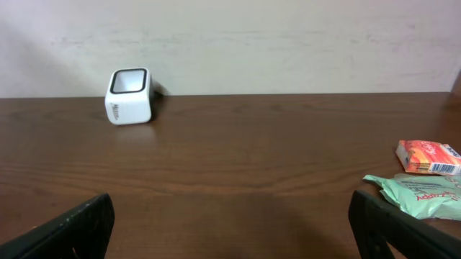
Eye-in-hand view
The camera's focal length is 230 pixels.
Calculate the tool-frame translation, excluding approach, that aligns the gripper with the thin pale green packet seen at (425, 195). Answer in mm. right 249 mm, down 128 mm
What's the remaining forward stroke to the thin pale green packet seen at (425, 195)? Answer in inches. 6.4 in
